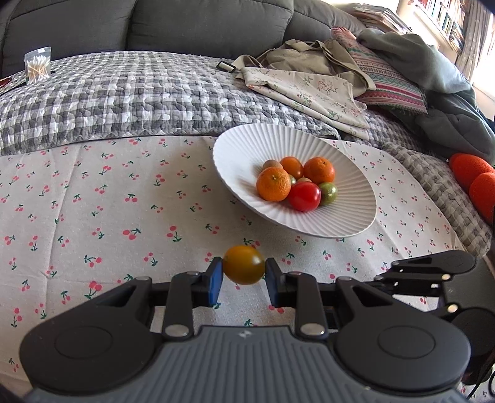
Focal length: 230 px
Query: which is nearer, the white ribbed plate or the striped pillow
Result: white ribbed plate
Query: Compute the depth of the orange at (x=274, y=183) in camera coordinates. (in cm) Just the number.
Result: 23.0
Query: How wide does the orange at (x=274, y=183) measure (cm)? Just the number.
Result: 3.6
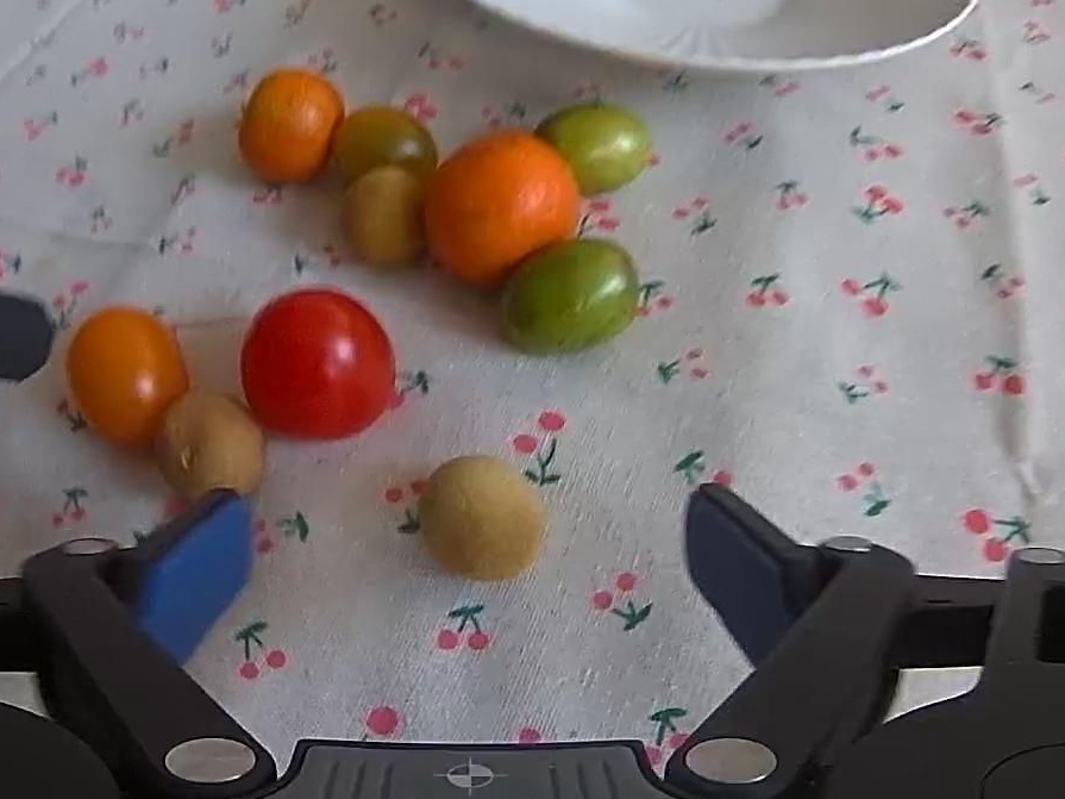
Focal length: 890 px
Query: which is nearer, the green fruit at (x=574, y=294) or the small brown kiwi-like fruit at (x=481, y=515)
Result: small brown kiwi-like fruit
Query: How wide does the small brown kiwi-like fruit at (x=481, y=515) measure (cm)? Just the number.
Result: 2.7
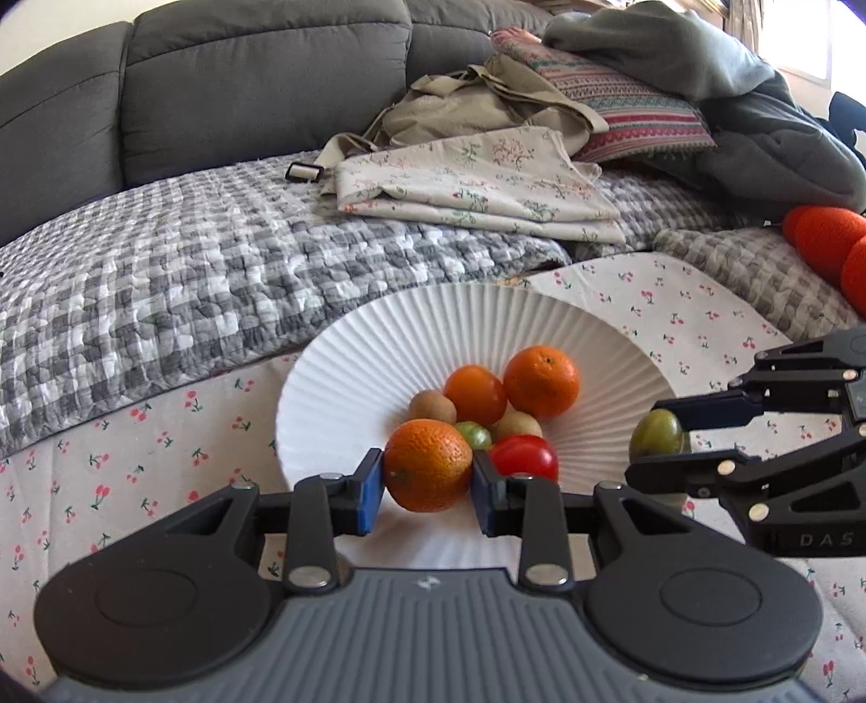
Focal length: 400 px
Query: which is nearer, the red tomato or the small orange fruit at (x=479, y=399)
Result: red tomato
Query: How wide does the small orange fruit at (x=479, y=399) measure (cm)? Just the number.
Result: 2.8
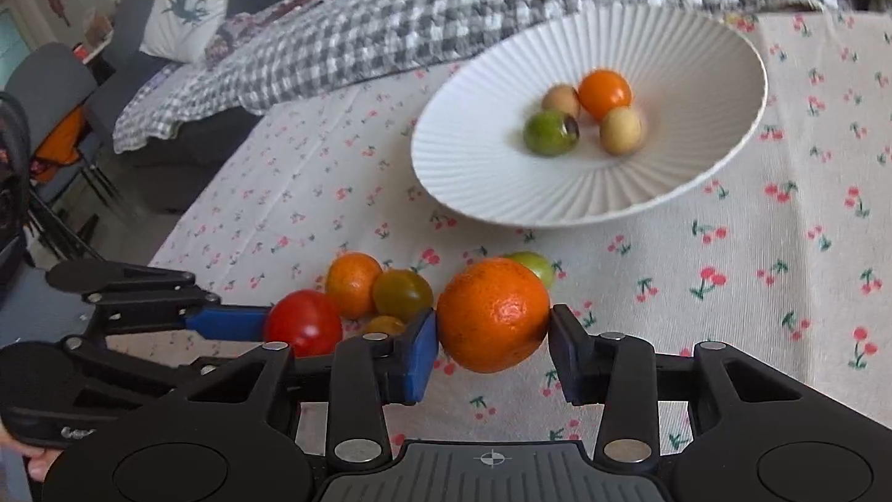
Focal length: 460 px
Query: which is nearer, the large orange at (x=494, y=306) or the cherry-print cloth
Result: large orange
Query: How wide does the large orange at (x=494, y=306) measure (cm)? Just the number.
Result: 3.4
